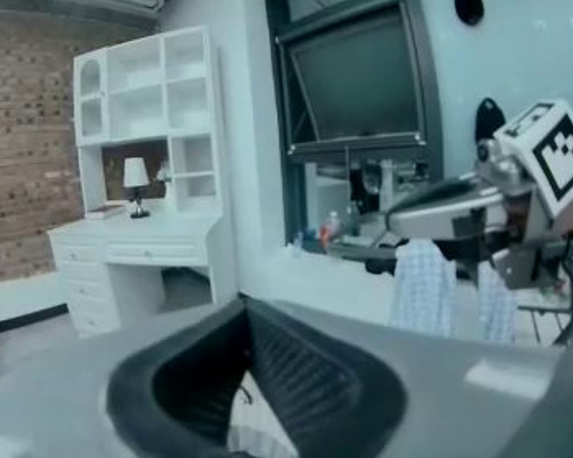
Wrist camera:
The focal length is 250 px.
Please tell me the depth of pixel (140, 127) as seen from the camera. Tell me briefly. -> Looks like 1.39 meters.
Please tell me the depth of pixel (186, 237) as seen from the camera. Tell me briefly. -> Looks like 1.07 meters.
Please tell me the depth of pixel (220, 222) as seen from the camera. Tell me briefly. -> Looks like 1.36 meters.
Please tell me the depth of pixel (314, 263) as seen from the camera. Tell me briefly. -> Looks like 1.59 meters.
